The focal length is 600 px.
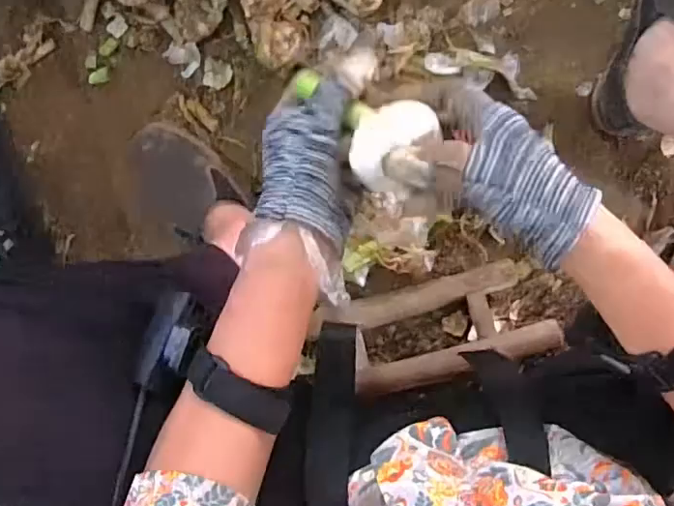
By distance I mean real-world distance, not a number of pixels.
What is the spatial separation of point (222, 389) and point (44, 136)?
46.6 centimetres

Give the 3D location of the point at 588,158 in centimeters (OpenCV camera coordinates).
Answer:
(28.9, -10.5, 63.5)

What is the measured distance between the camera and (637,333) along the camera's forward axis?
316 mm

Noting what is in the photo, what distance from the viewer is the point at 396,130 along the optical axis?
0.342 metres

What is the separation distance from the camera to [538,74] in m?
0.604

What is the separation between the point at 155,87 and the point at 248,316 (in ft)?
1.258

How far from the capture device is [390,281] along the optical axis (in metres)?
0.677

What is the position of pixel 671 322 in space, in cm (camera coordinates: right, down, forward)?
(19.1, 4.6, 30.4)

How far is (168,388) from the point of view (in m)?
0.357

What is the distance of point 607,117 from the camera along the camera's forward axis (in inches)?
23.49

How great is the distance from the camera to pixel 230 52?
2.002 feet

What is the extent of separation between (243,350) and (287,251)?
0.065m

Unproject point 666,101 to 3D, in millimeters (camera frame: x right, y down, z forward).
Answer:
(323, -143, 505)

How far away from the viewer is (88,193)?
2.173 feet

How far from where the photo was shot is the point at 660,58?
1.671 feet
